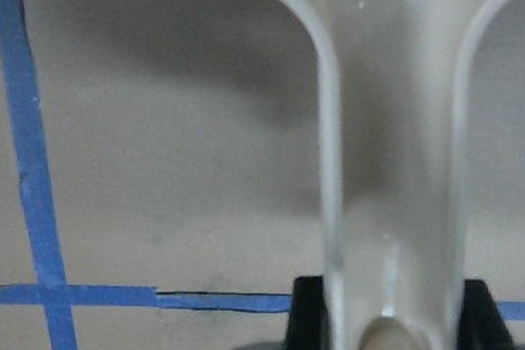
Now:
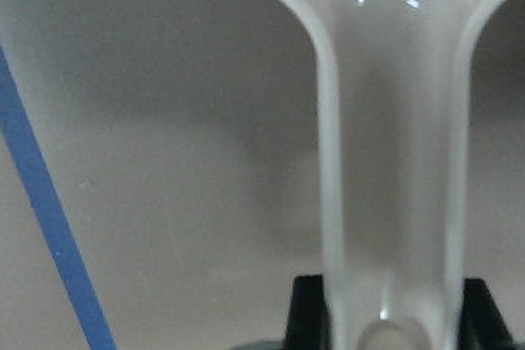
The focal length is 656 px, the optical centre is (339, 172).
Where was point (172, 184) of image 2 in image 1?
out of view
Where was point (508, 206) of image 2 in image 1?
out of view
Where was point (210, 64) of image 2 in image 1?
out of view
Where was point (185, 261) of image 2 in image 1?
out of view
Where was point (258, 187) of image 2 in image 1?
out of view
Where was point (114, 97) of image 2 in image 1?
out of view
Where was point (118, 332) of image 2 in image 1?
out of view
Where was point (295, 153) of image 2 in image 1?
out of view
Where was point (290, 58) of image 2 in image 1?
out of view
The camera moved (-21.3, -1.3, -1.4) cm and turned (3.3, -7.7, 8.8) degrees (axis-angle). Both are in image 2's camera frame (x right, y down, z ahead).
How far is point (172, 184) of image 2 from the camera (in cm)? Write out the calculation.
Match in image 1: out of view, so can't triangulate
Depth ≈ 21.8 cm
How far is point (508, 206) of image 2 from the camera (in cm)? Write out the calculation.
Match in image 1: out of view, so can't triangulate
Depth ≈ 22.3 cm
